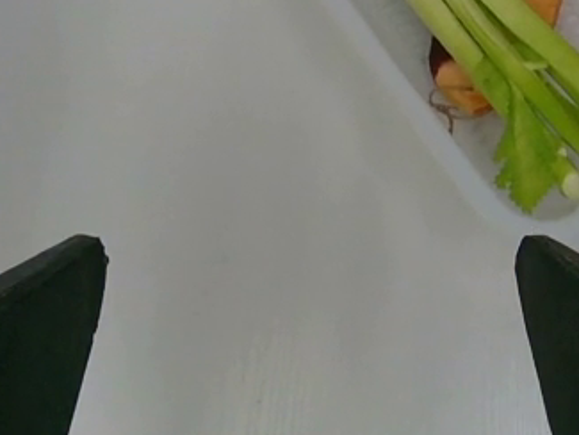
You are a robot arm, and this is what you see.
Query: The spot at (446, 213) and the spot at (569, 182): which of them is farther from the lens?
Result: The spot at (446, 213)
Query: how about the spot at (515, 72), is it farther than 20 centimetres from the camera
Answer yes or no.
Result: Yes
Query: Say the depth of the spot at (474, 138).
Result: 42.2 centimetres
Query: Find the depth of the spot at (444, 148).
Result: 33.1 centimetres
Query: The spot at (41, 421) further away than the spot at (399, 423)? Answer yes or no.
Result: No
